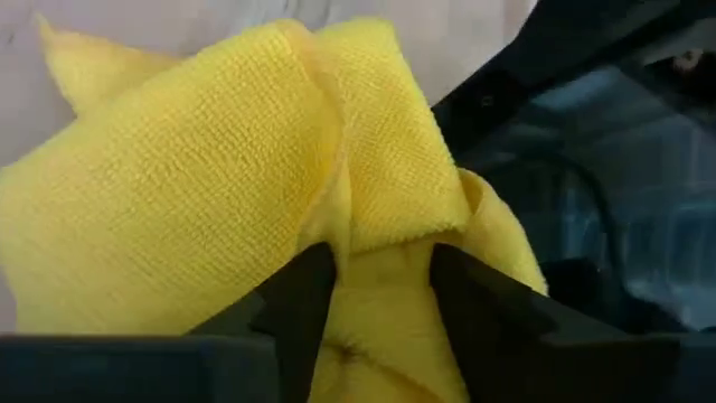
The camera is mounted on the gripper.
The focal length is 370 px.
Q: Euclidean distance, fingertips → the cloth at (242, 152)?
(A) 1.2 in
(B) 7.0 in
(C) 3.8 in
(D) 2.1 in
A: (D) 2.1 in
